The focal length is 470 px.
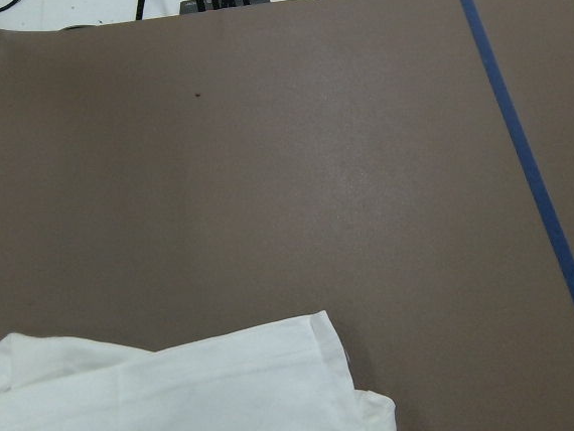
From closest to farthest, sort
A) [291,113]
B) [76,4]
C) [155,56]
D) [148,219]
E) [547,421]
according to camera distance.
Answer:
[547,421] < [148,219] < [291,113] < [155,56] < [76,4]

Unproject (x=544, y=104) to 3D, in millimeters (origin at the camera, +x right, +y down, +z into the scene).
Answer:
(182, -79, 327)

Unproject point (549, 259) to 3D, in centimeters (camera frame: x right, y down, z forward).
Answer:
(16.0, 2.7, 28.3)

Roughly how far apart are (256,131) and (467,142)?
5.71 inches

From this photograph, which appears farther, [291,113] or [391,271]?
[291,113]

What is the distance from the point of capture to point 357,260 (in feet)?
0.938

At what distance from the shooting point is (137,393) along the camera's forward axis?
257 millimetres

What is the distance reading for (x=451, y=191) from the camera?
30.2 centimetres

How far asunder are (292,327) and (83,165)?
17.9 centimetres

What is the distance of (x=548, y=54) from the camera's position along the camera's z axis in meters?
0.345

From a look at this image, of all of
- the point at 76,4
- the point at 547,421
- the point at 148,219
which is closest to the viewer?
the point at 547,421

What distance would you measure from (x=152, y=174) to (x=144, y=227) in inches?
1.49

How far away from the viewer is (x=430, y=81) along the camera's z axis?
338 mm

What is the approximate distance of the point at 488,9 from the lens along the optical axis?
0.364 meters

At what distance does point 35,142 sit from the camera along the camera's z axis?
32.5 cm

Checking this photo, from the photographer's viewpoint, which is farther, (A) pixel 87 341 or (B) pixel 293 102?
(B) pixel 293 102

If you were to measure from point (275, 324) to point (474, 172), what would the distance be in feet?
0.539

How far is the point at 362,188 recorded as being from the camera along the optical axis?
1.000 feet

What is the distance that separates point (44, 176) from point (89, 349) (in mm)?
124

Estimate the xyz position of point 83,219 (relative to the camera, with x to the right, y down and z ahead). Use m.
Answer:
(-0.131, 0.002, 0.301)

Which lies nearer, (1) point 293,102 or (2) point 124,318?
(2) point 124,318

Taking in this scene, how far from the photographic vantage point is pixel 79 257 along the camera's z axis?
0.955 feet

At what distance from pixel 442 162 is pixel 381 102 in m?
0.062
